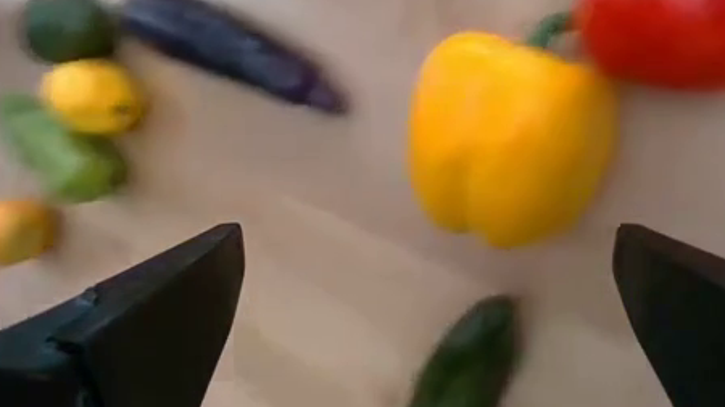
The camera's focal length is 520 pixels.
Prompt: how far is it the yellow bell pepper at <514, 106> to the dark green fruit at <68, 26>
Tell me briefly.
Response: Somewhere around 0.325 m.

